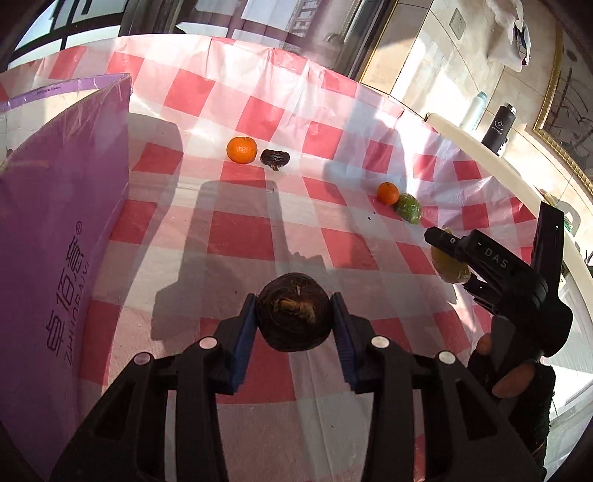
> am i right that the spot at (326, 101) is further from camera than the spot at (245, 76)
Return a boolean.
True
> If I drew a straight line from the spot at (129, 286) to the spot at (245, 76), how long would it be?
27.7 centimeters.
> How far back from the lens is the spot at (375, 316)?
18.4 centimeters.
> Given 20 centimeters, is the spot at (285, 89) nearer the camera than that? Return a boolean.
False
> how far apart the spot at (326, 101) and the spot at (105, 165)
30.1 centimeters.
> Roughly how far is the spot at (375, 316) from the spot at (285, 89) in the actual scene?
30.0 centimeters.
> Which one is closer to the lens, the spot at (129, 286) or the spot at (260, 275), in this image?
The spot at (129, 286).
